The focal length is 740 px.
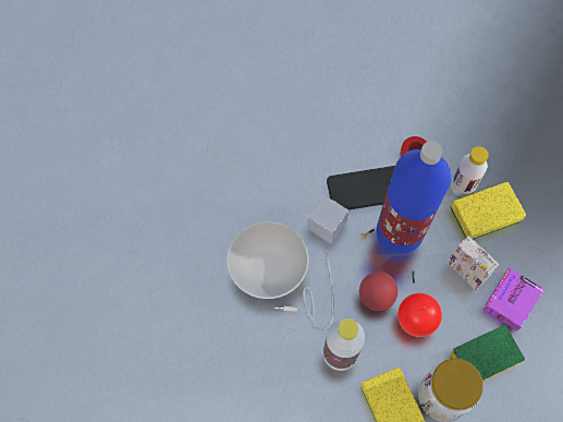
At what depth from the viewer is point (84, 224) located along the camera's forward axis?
136.3 centimetres

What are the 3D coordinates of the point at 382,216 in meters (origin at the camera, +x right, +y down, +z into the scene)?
(0.174, 0.009, 1.278)

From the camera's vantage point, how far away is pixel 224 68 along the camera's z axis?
4.916 feet

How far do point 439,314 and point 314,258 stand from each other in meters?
0.243

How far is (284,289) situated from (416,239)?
244 millimetres

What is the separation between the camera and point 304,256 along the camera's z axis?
1299mm

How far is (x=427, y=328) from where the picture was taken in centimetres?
123.0

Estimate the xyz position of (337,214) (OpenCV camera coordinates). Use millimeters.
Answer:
(98, 6, 1314)

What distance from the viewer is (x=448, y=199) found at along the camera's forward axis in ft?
4.543

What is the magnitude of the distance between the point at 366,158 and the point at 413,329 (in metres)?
0.353

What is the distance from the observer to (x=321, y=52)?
151.4cm

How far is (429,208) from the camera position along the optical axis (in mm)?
1163

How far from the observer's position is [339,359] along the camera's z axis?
3.881 feet

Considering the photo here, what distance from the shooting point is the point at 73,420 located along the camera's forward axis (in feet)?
4.018

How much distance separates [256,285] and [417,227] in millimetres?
300

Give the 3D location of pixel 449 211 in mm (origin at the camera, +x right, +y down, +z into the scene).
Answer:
(310, 0, 1375)

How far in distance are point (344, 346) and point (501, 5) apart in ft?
2.782

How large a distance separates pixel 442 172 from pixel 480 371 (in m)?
0.352
